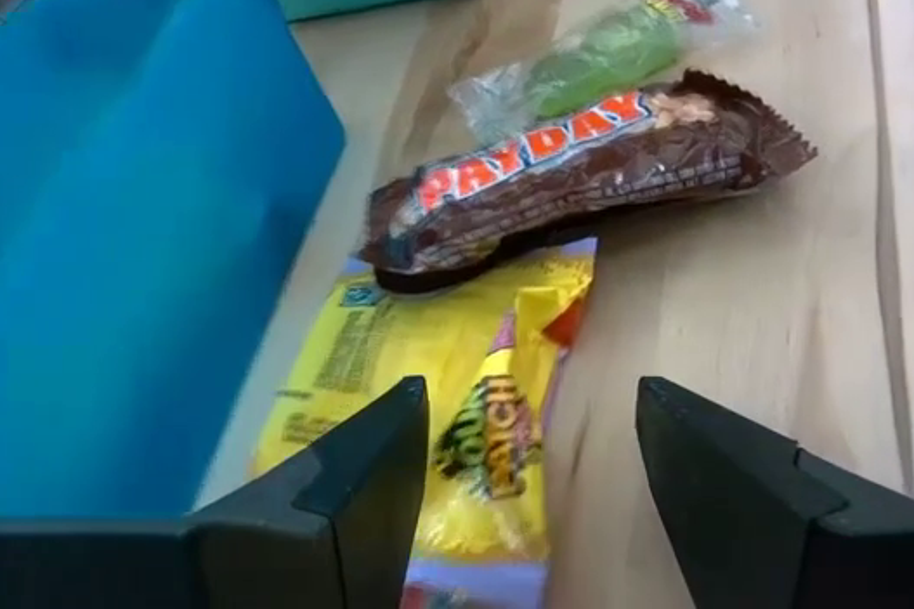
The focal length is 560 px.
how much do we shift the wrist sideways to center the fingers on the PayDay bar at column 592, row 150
Right 1.3 cm
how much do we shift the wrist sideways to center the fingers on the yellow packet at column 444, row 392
Left 1.8 cm
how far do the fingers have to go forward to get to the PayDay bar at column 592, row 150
2.7 cm
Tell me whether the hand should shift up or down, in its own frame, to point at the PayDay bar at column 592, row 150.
Up
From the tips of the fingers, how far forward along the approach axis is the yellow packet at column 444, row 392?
0.6 cm
